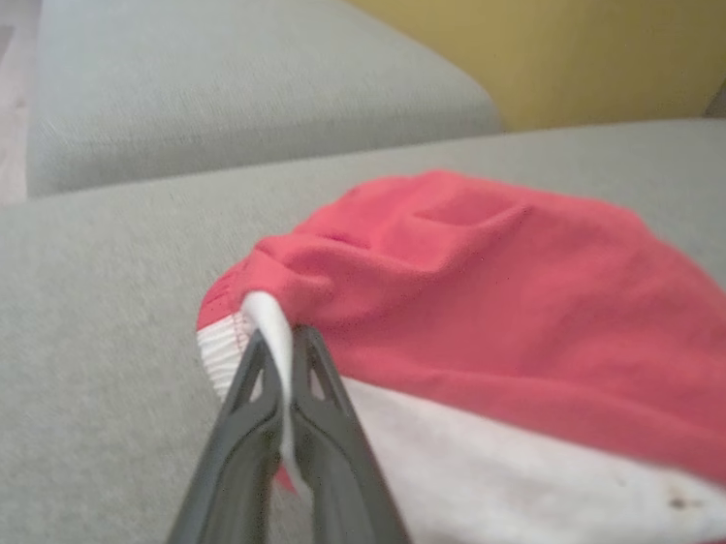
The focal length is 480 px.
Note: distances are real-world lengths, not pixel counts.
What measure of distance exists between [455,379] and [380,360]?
1.8cm

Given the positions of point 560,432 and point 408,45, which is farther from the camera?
point 408,45

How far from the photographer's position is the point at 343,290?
122 millimetres

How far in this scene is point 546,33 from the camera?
598 millimetres

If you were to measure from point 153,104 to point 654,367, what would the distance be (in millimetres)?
461

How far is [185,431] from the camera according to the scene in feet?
0.524

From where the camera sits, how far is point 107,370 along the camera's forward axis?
6.78 inches

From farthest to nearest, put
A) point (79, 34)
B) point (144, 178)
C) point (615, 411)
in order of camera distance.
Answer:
point (79, 34) > point (144, 178) > point (615, 411)

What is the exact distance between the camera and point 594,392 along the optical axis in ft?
0.379

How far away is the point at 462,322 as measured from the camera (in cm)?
13.2

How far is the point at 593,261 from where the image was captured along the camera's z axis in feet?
0.456

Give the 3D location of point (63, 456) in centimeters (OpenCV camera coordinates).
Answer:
(-9.9, 6.2, 14.5)

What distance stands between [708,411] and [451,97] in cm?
53.2

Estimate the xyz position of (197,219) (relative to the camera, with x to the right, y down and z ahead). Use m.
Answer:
(-0.094, -0.030, 0.259)

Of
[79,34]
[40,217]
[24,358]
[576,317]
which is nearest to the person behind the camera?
[576,317]

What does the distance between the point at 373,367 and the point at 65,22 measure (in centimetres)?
77.2

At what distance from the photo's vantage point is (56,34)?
591 mm

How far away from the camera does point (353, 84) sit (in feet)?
1.773

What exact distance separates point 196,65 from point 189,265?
37.1 cm

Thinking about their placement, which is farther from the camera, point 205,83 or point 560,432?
point 205,83

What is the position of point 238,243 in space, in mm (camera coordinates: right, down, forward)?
(-65, -15, 244)

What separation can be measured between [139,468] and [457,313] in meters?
0.112

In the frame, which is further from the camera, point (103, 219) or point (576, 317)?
point (103, 219)
